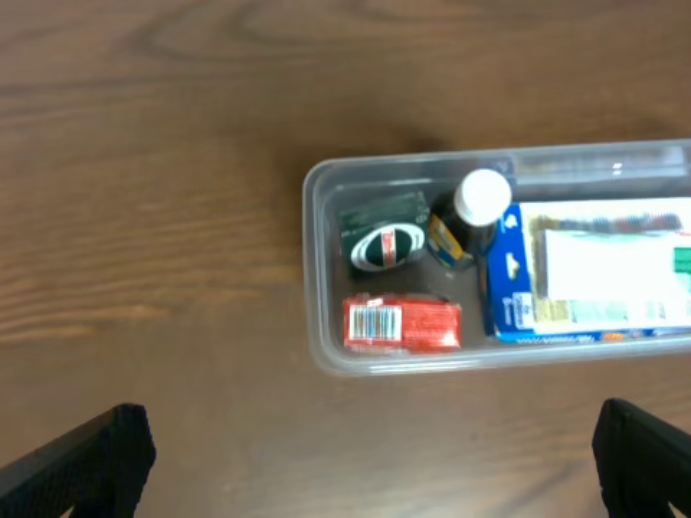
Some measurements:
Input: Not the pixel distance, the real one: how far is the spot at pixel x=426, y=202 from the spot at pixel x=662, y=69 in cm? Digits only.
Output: 27.9
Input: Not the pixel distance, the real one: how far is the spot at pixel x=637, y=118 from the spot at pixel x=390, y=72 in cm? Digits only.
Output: 22.3
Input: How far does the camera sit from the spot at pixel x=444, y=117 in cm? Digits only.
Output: 40.9
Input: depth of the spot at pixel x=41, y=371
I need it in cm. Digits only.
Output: 37.0
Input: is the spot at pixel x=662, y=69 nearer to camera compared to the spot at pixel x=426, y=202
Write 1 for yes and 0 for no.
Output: 0
